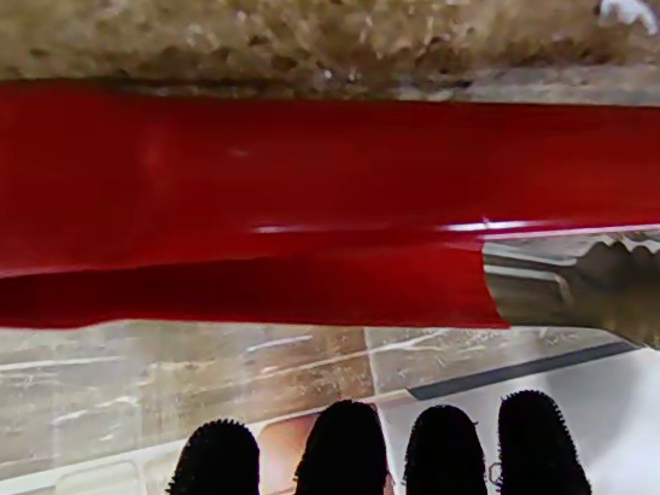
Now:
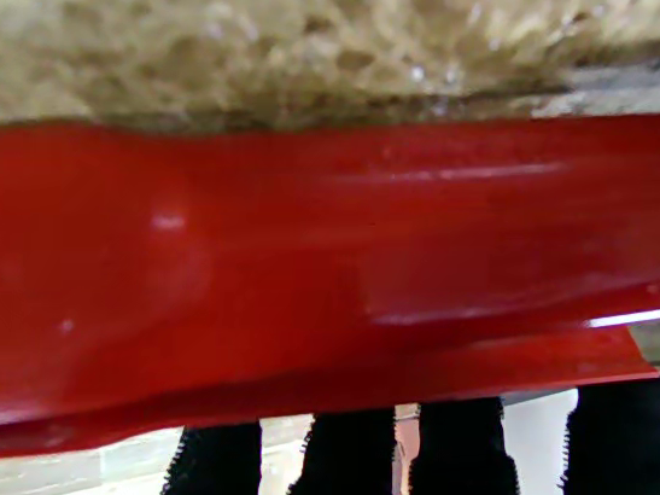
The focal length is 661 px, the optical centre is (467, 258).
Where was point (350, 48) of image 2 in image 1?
[280, 56]
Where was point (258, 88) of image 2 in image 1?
[219, 80]
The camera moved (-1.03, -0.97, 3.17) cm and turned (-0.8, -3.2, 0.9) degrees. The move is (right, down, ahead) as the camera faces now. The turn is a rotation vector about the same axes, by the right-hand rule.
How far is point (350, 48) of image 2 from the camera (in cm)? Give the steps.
Match in image 1: (280, 56)
Lens distortion: small
Corrected for the turn = (280, 56) rotated by (0.8, 3.2, -0.9) degrees = (315, 51)
Shift in x = 315 - 350 = -35 px
Pixels from centre = 315 - 467 = -152 px
Depth = (focal length * move right - pixels from centre * move ahead) / shift = (661 * (-1.03) - (-152) * 3.17) / (-35) = (-680.83 - (-481.84)) / (-35) = -198.99 / (-35) = 5.7 cm
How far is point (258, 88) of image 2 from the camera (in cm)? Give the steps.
Match in image 1: (219, 80)
Lens distortion: small
Corrected for the turn = (219, 80) rotated by (0.8, 3.2, -0.9) degrees = (257, 77)
Shift in y = 77 - 88 = -11 px
Pixels from centre = 77 - 258 = -181 px
Depth = (focal length * move down - pixels from centre * move ahead) / shift = (661 * (-0.97) - (-181) * 3.17) / (-11) = (-641.17 - (-573.77)) / (-11) = -67.4 / (-11) = 6.1 cm
